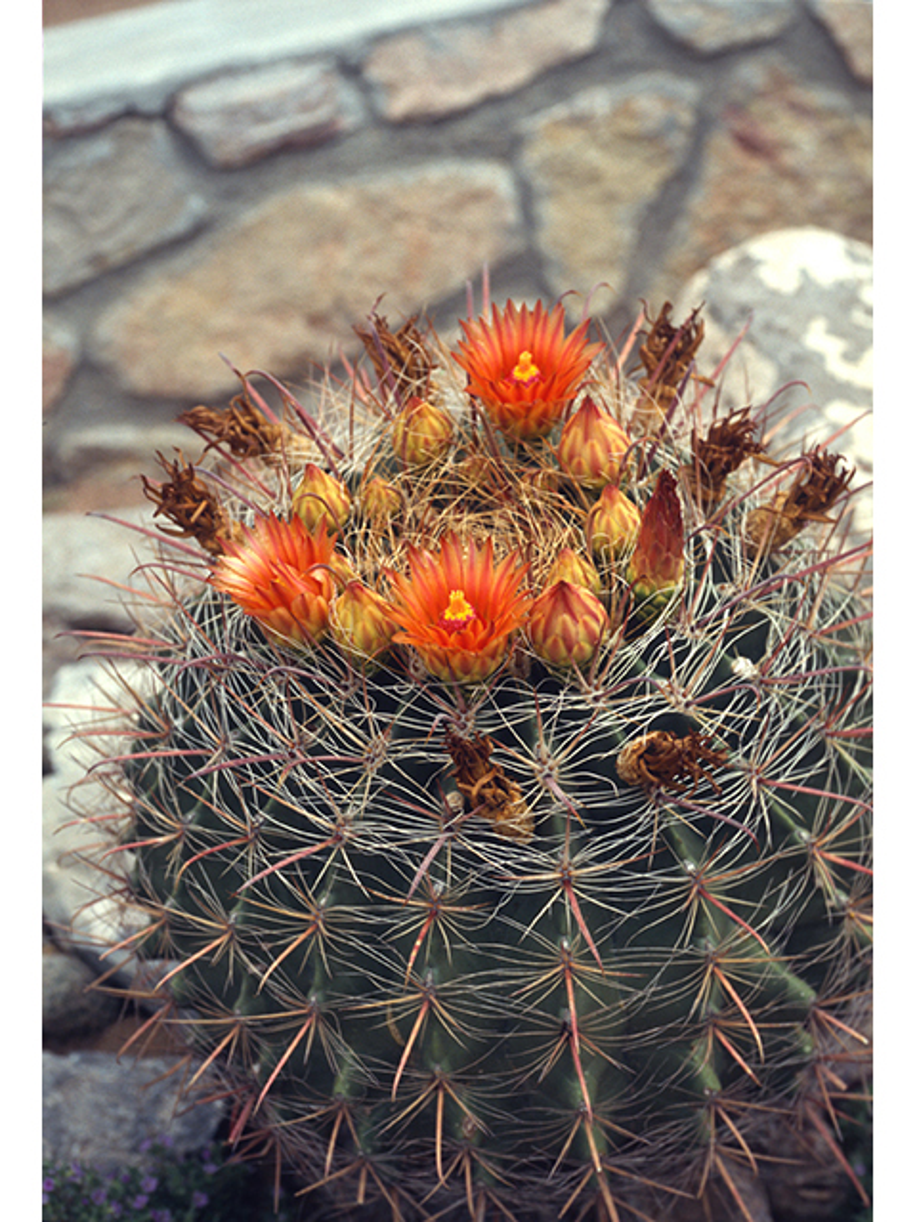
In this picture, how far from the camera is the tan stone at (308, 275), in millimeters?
Its depth is about 1473 millimeters.
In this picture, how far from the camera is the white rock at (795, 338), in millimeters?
Its depth is about 1161 millimeters.
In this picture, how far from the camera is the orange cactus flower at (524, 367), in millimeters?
Its depth is about 782 millimeters.
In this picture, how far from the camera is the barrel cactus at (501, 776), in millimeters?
Its depth is about 678 millimeters.
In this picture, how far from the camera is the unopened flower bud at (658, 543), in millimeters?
Its depth is about 715 millimeters.
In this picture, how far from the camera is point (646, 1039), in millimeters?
Its depth is about 712 millimeters.
